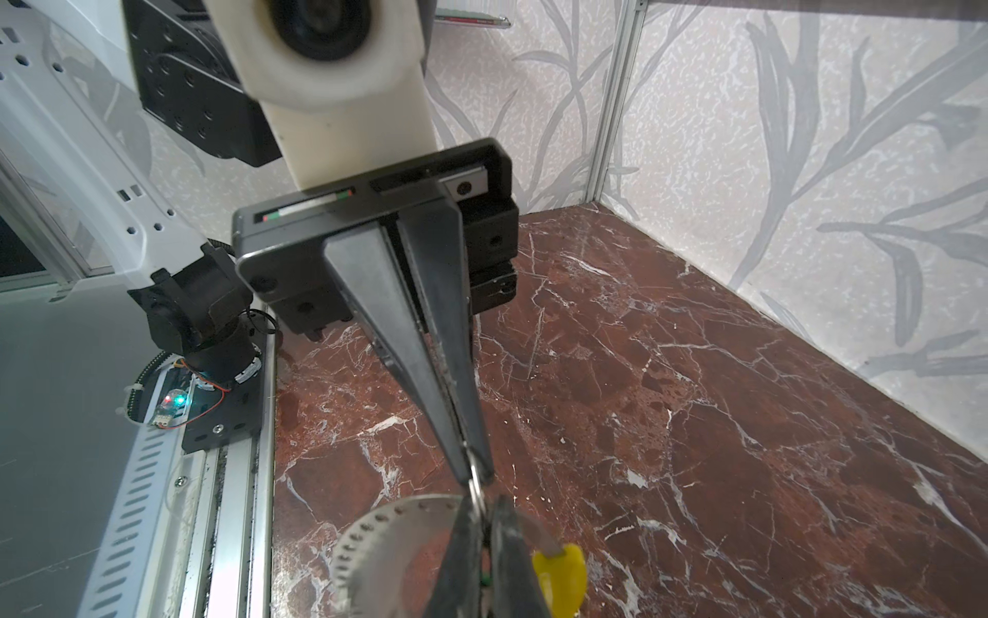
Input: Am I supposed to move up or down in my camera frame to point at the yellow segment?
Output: down
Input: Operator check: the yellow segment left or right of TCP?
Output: right
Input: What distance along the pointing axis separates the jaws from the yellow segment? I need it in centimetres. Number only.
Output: 0.6
